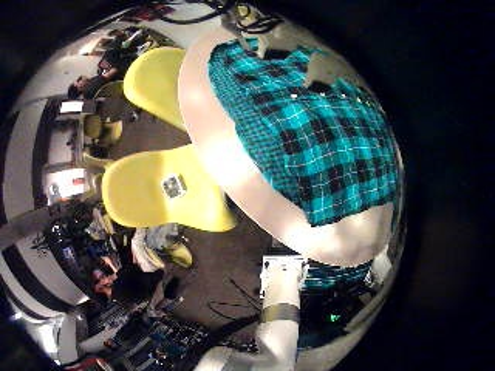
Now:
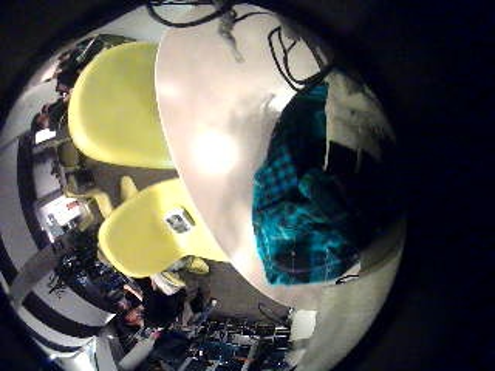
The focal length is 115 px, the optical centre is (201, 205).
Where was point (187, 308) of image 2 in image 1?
[160, 289]
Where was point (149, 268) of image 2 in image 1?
[137, 221]
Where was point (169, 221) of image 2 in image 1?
[165, 185]
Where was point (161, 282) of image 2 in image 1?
[142, 257]
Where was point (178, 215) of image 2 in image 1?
[174, 178]
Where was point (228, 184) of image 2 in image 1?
[199, 102]
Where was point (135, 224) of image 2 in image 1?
[137, 176]
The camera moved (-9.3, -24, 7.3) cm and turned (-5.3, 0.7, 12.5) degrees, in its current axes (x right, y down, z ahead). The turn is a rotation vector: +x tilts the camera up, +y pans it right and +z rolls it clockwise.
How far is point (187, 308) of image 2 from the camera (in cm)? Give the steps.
In image 1: (160, 289)
Lens distortion: too large to triangulate
Depth by eye ≈ 88.9 cm
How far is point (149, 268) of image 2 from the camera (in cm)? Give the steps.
In image 1: (137, 221)
Lens distortion: too large to triangulate
Depth by eye ≈ 55.8 cm
